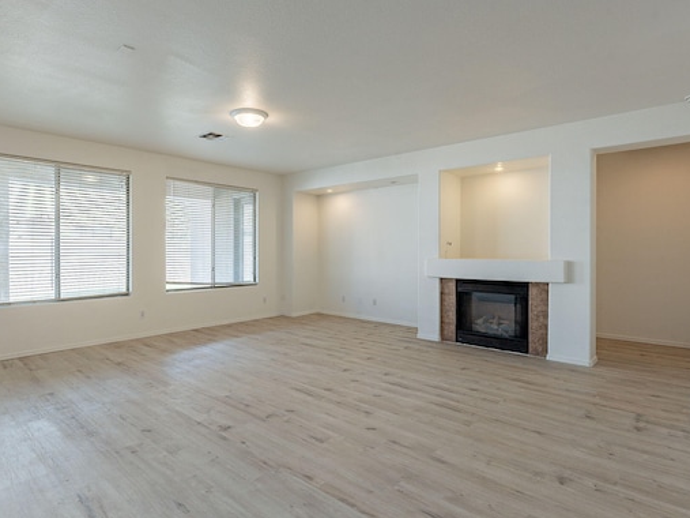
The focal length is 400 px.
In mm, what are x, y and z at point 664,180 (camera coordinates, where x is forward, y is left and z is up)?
(5701, -4236, 1057)

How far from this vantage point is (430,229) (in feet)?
19.4

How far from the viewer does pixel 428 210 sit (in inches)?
234

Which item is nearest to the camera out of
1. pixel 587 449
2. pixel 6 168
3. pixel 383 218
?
pixel 587 449

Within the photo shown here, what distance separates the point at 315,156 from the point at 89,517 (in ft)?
17.2

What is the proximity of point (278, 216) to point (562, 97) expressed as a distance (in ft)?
17.0

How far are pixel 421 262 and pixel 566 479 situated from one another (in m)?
3.78

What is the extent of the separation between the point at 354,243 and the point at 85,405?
5.27m

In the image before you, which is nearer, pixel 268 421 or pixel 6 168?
pixel 268 421

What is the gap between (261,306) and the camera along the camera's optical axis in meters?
7.54

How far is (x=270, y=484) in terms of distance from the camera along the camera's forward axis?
225 cm

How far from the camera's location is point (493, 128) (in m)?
4.96

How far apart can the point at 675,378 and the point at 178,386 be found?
4.90 m

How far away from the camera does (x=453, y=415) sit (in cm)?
327

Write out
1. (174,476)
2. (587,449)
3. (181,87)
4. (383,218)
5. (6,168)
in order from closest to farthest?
(174,476) < (587,449) < (181,87) < (6,168) < (383,218)

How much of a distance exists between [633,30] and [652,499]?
2793 mm

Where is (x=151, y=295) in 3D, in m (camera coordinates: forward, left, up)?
(5.86, 2.93, -0.54)

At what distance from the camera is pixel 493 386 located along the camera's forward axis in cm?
396

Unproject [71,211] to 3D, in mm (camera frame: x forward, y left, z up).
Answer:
(5031, 3638, 626)

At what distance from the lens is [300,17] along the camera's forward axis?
2.42 metres

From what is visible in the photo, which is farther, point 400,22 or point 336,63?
point 336,63

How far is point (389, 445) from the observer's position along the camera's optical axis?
9.03 feet

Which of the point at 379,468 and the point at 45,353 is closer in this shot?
the point at 379,468
